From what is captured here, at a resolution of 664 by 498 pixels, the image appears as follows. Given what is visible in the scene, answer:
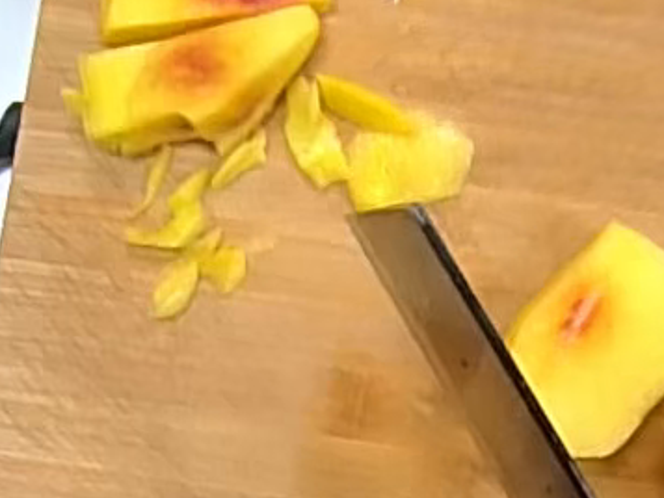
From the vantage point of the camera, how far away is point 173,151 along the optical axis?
34.5cm

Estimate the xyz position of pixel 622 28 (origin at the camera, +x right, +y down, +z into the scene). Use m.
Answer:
(0.088, -0.067, 0.355)

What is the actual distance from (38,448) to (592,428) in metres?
0.16

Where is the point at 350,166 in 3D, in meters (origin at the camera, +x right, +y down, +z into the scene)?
(0.005, -0.025, 0.346)

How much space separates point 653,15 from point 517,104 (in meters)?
0.05

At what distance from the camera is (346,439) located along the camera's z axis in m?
0.34

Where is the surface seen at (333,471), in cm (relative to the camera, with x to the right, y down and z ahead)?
(0.0, 6.5, 34.2)

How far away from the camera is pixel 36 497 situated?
1.101 feet

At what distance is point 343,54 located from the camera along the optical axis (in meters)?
0.35

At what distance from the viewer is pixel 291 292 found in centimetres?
34.4

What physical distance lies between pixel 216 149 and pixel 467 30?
0.09 meters

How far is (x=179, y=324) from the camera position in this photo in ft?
1.12

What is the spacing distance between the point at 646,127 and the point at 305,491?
0.15 metres

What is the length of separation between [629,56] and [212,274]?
0.14m

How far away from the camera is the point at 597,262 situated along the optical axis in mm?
334

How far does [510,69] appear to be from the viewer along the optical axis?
1.163ft

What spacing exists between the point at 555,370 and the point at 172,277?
0.371 ft

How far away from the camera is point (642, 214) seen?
1.152 feet
